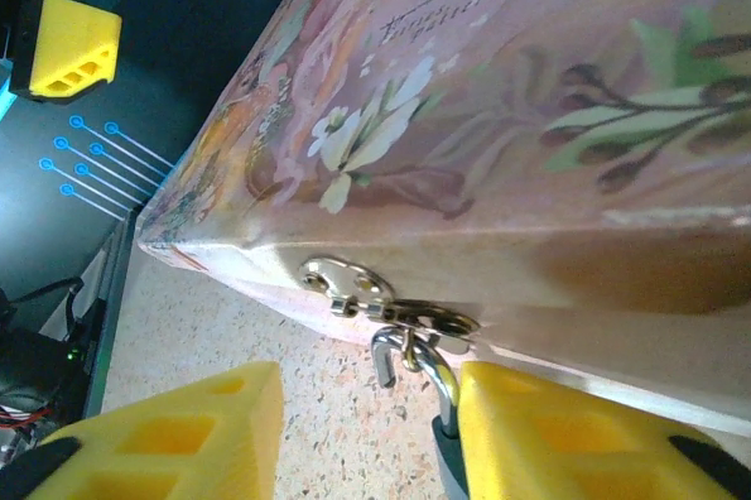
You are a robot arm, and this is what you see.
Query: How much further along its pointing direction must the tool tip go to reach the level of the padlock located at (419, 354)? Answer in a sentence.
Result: Along the tool axis, the padlock located at (419, 354) sits beyond the tool tip by 0.6 cm.
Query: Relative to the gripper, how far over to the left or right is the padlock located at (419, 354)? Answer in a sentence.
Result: The horizontal offset in the image from the tool tip to the padlock located at (419, 354) is 1.0 cm to the right.
